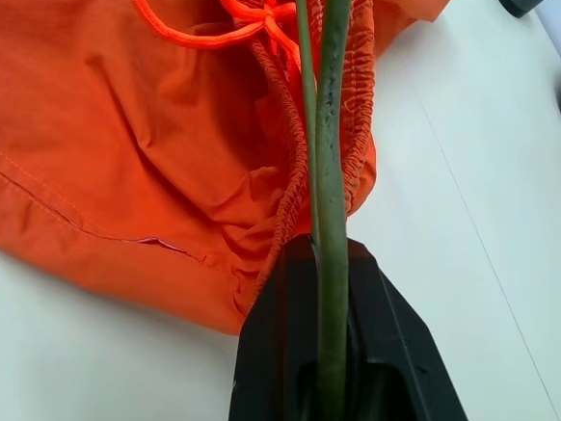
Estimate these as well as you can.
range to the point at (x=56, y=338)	0.139 m
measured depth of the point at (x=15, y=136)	0.144 m
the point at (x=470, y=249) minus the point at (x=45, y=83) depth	0.141 m
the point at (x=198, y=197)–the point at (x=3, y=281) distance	0.078 m
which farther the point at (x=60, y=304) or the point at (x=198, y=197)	The point at (x=198, y=197)
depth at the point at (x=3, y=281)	0.136 m
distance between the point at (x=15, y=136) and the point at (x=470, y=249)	0.302 m
